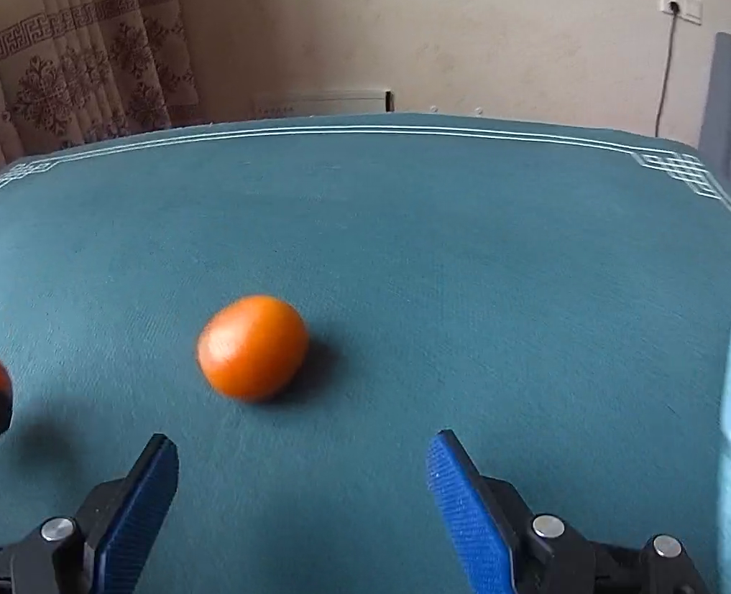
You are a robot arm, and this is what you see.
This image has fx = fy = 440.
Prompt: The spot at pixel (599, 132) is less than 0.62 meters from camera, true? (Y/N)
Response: Y.

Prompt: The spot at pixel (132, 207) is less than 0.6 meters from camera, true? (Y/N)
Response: Y.

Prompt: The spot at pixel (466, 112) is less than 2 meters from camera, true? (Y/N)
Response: Y.

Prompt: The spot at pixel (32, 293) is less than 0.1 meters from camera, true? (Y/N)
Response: N.

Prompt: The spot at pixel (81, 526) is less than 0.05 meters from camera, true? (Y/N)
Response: N.

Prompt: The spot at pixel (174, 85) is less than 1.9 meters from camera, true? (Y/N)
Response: Y.

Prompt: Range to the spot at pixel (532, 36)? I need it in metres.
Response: About 1.069 meters.

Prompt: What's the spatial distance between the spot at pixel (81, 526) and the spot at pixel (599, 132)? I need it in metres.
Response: About 0.449 meters.

